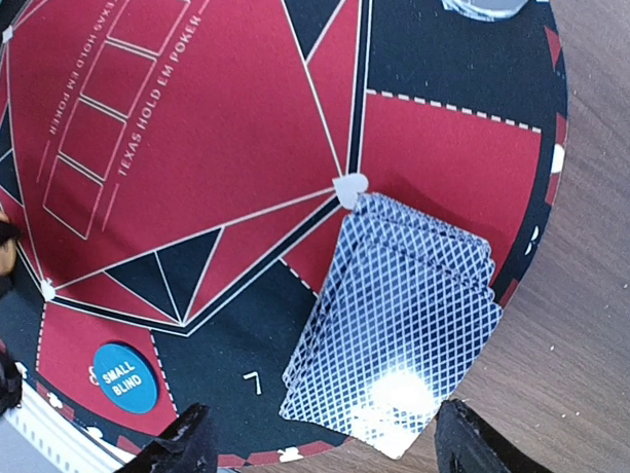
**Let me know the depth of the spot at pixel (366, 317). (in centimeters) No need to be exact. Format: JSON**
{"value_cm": 13}

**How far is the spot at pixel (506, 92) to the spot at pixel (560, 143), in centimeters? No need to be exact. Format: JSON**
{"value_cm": 4}

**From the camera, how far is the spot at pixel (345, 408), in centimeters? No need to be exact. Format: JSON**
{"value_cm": 13}

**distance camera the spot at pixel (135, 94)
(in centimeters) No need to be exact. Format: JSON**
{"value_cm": 16}

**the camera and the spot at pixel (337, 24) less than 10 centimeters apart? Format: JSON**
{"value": false}

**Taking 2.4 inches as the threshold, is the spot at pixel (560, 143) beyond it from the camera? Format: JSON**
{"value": true}

